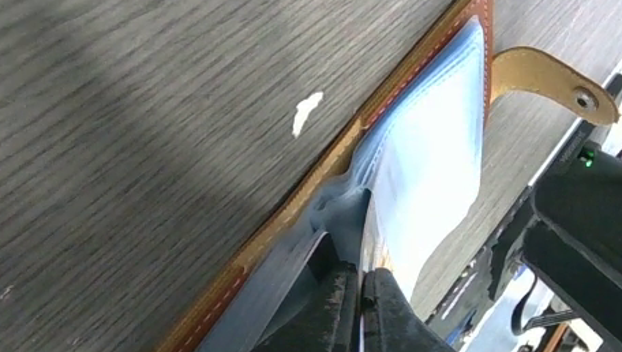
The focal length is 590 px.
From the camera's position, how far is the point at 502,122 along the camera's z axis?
243mm

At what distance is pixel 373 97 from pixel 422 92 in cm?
2.0

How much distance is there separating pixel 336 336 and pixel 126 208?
1.51 inches

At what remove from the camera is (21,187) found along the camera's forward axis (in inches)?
3.09

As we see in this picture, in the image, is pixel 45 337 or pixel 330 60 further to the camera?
pixel 330 60

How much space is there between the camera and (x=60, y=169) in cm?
8.2

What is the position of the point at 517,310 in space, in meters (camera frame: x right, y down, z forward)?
(0.171, 0.111, 0.469)

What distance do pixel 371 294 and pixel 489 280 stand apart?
28.1cm

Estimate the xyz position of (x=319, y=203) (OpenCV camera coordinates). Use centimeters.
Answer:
(0.3, 0.7, 14.2)

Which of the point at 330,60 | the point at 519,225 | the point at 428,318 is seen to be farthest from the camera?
the point at 519,225

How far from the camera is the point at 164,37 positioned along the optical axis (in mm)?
86

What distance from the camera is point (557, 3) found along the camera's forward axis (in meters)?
0.229

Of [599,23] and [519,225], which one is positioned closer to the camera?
[599,23]

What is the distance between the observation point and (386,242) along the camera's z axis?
18.2 centimetres

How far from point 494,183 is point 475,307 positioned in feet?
0.413

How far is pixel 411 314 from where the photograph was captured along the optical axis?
0.099m

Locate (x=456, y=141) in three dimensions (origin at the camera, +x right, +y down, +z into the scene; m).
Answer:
(0.048, -0.011, 0.191)

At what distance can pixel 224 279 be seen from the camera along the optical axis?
0.127 m

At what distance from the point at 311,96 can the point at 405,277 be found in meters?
0.107

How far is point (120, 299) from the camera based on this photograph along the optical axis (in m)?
0.104

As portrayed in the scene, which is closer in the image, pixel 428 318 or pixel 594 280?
pixel 594 280

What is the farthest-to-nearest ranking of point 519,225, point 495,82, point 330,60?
point 519,225 > point 495,82 > point 330,60

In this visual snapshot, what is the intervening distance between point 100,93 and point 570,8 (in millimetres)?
225
